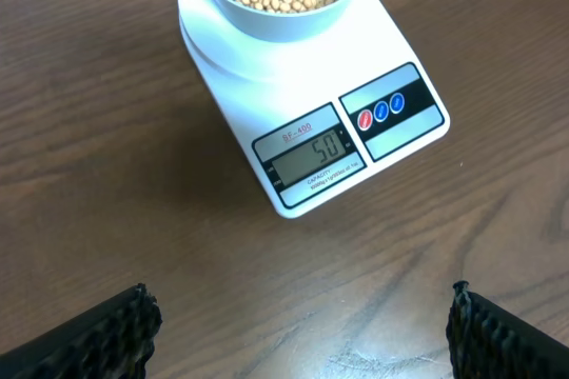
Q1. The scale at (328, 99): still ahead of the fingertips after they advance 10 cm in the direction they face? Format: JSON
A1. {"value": true}

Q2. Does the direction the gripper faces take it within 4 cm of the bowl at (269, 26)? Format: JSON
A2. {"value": false}

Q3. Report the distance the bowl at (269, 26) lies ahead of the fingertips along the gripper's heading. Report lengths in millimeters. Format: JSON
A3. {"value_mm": 159}

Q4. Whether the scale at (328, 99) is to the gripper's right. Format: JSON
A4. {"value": true}

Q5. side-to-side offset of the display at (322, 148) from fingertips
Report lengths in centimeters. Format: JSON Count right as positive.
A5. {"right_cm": 1.3}

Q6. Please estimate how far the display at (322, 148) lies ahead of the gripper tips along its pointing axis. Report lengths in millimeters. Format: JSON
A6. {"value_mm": 166}

